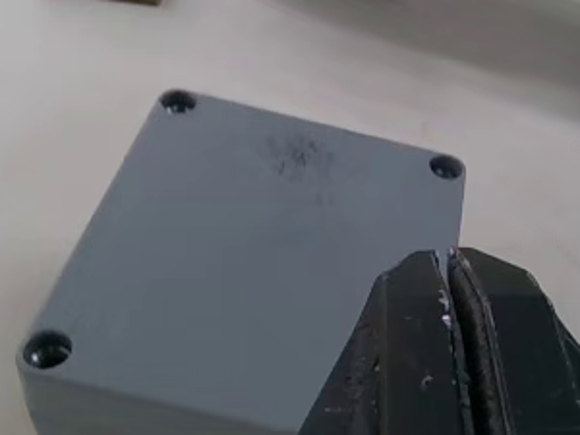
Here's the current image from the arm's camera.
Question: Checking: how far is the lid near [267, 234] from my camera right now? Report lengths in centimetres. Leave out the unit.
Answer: 15.2

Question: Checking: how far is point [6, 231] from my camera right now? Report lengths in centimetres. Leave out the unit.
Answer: 21.4

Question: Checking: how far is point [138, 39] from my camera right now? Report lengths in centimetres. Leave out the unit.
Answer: 27.3

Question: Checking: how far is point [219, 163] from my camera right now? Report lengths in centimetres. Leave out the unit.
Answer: 16.3

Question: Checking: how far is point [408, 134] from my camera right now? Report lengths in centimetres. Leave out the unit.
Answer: 25.7

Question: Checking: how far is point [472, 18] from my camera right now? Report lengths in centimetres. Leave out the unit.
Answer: 30.8

